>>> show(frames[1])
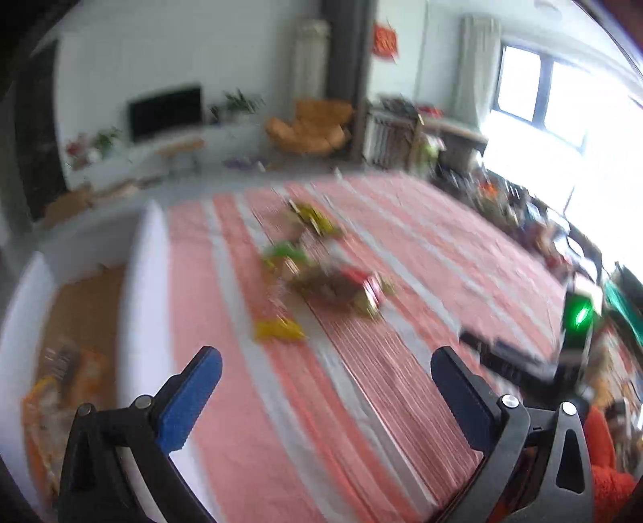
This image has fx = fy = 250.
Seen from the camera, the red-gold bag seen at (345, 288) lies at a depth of 31.2 cm.
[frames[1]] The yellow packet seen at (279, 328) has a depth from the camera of 30.3 cm.
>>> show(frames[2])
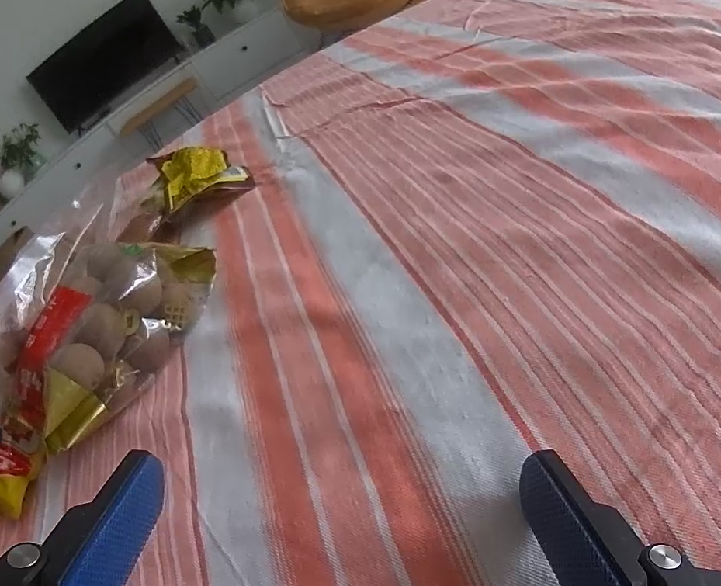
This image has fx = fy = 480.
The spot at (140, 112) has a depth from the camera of 232.7 cm.
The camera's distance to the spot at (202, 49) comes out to 241.0 cm.
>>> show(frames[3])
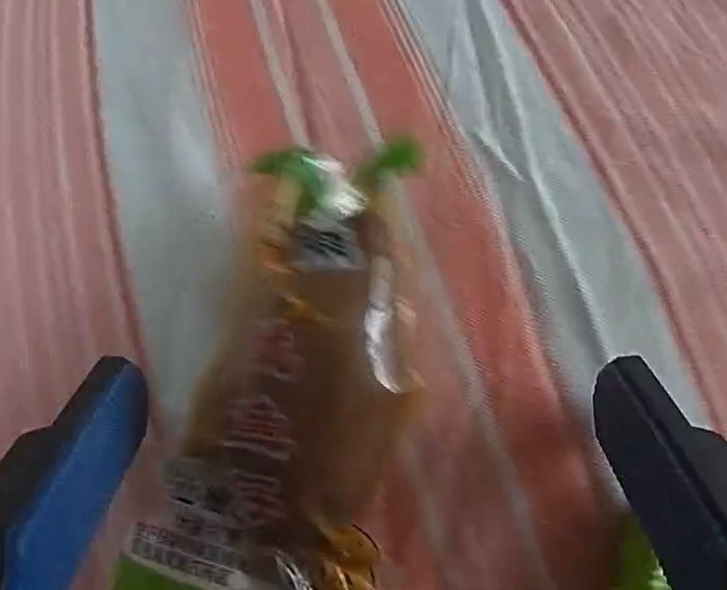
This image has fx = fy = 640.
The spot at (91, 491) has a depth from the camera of 9.2 cm.
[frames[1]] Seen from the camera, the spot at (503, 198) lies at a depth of 79.1 cm.
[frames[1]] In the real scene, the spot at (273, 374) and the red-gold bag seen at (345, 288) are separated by 13.8 cm, point to point.
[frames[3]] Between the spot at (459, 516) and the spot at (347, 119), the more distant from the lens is the spot at (347, 119).
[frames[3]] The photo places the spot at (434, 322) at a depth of 12.9 cm.
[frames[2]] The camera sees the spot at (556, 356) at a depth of 13.4 cm.
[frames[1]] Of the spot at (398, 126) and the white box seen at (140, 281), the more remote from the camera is the spot at (398, 126).
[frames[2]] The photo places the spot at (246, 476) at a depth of 15.1 cm.
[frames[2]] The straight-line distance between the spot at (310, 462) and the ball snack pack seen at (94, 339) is 11.3 cm.
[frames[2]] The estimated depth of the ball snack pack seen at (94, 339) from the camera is 18.4 cm.
